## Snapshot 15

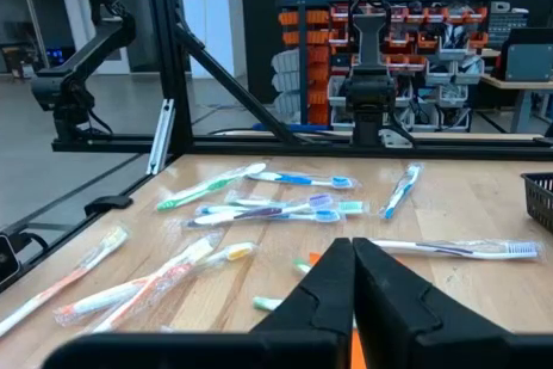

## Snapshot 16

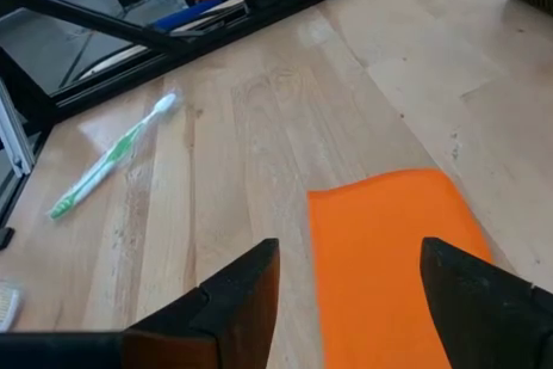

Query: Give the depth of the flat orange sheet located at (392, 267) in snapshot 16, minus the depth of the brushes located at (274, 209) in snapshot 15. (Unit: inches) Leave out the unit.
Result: -10.8
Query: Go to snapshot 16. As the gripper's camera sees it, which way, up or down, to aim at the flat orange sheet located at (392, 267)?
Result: down
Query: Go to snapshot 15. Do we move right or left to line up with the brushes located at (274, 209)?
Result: left
